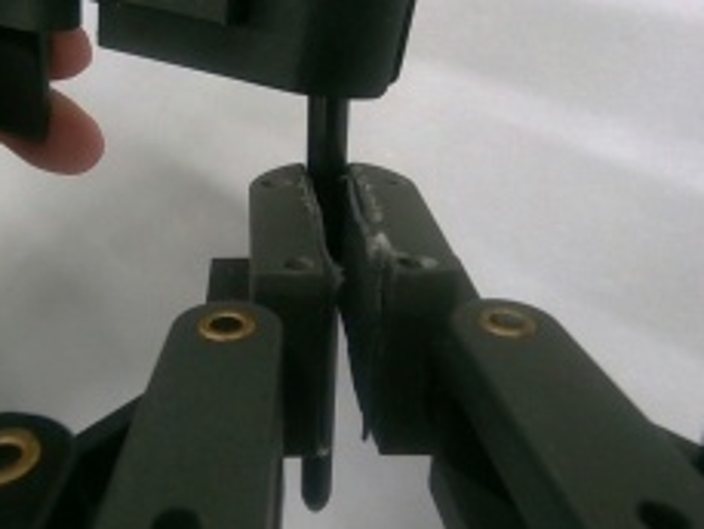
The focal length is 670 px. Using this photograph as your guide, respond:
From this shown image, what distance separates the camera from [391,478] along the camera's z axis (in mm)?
156

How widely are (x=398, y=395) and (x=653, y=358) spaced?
0.263 feet

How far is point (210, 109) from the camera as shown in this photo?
0.236 meters

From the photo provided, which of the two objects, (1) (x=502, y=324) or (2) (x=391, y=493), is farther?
(2) (x=391, y=493)

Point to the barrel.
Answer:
(327,136)

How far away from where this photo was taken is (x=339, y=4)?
0.247 ft

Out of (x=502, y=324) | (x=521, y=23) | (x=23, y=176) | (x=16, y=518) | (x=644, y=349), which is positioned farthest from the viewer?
(x=23, y=176)

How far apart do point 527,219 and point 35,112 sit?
0.113 m

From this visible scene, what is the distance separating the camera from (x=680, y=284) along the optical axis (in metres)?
0.145

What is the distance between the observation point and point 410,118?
0.193 metres

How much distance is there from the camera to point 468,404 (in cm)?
7.2

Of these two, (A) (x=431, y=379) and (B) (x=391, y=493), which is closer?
(A) (x=431, y=379)

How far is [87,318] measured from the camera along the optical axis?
0.736 feet

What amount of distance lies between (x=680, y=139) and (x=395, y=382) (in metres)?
0.108

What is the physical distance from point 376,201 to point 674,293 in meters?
0.079

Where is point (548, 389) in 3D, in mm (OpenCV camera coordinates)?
(19, 12, 67)

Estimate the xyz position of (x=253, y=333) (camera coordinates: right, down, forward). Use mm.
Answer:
(-11, 8, 73)

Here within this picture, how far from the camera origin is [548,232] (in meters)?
0.162
